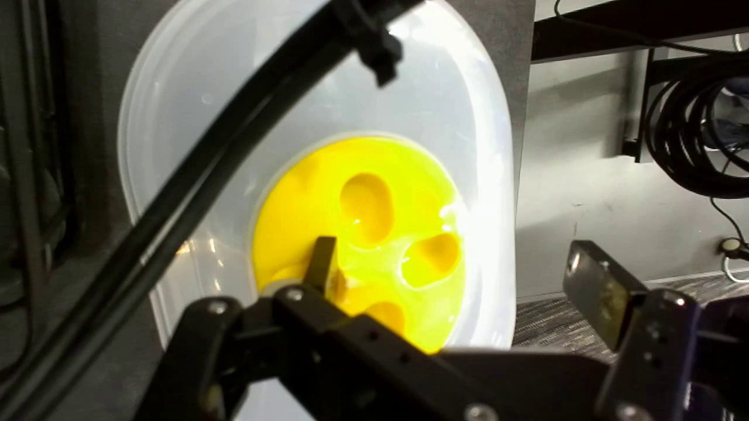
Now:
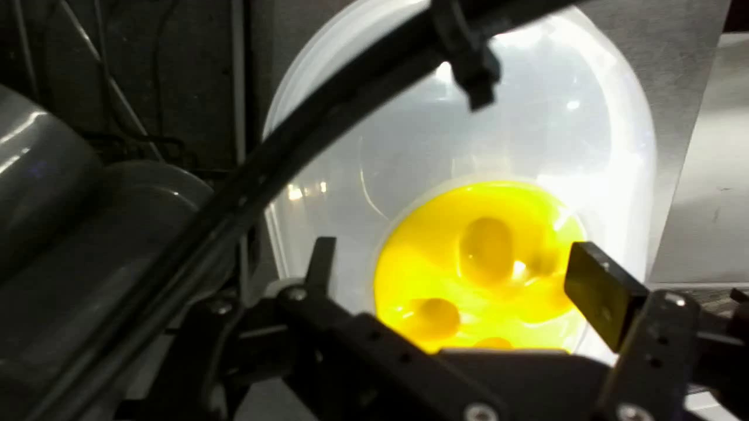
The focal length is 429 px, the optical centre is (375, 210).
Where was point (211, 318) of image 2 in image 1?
on the gripper
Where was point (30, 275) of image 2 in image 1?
out of view
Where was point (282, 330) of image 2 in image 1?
on the gripper
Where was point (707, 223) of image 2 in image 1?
[569, 236]
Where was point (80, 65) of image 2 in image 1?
out of view
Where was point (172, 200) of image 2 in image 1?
out of view
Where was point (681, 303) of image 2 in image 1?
on the gripper
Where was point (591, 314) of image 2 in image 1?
on the gripper
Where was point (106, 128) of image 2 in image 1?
out of view
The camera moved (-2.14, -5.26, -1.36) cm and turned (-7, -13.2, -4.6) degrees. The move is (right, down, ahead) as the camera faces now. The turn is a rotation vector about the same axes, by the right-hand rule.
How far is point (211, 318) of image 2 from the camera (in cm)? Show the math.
In image 1: it moves with the camera, so can't triangulate
Depth ≈ 10.1 cm
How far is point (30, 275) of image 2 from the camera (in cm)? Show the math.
In image 1: out of view, so can't triangulate
Depth ≈ 15.0 cm
